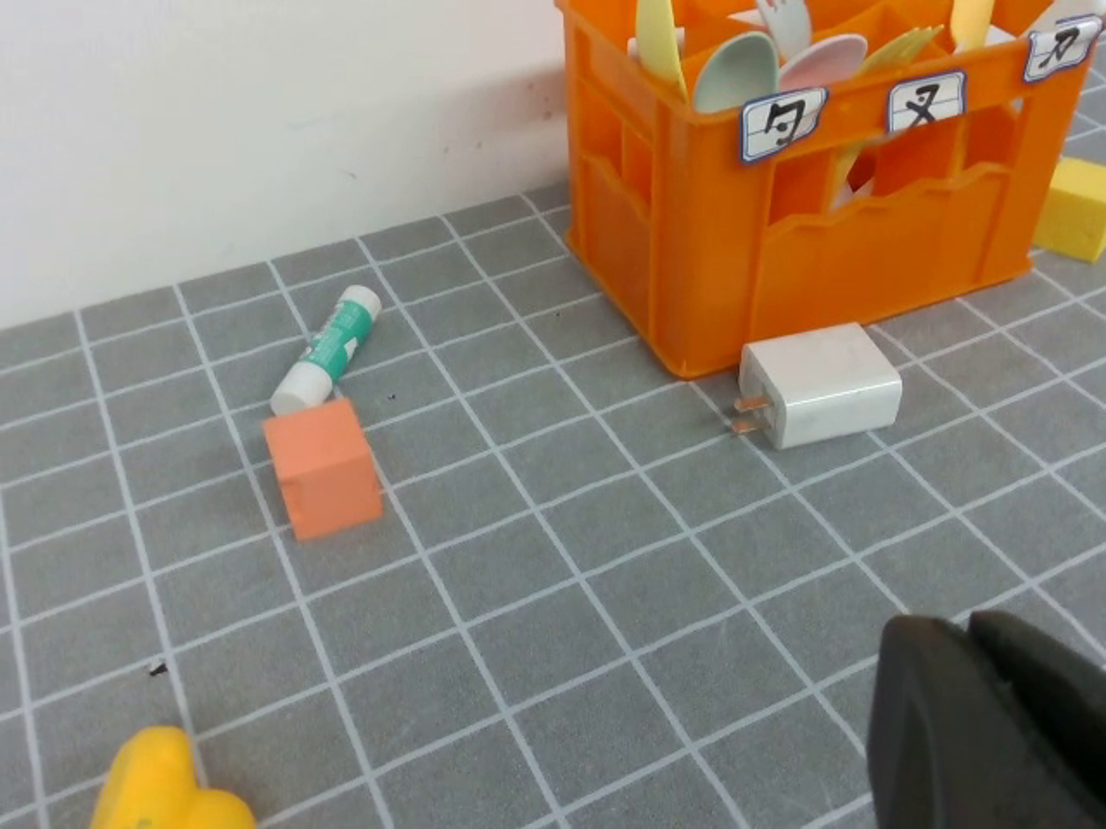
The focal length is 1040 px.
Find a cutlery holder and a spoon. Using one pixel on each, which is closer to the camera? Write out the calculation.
Cutlery holder: at (723, 249), depth: about 43.8 cm
Spoon: at (738, 73), depth: about 39.8 cm
Depths: 39.8 < 43.8
Closer: spoon
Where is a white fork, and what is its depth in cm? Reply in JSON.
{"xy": [785, 25], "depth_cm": 45.5}
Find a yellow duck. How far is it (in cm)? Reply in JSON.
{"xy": [151, 793], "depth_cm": 30.0}
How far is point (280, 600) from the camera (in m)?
0.397
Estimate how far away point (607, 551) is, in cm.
40.9
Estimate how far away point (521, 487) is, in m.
0.436
